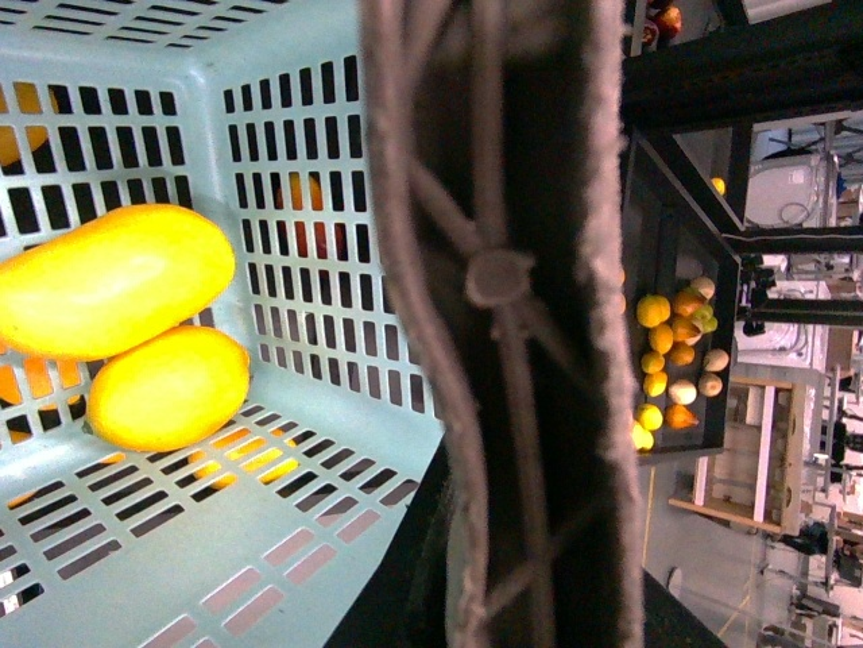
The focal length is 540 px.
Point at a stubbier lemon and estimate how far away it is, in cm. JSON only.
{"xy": [169, 388], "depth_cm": 27.3}
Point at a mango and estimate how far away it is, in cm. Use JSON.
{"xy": [116, 281], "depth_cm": 23.7}
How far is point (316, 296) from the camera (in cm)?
30.7
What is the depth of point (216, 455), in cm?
29.1
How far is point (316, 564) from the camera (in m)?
0.228
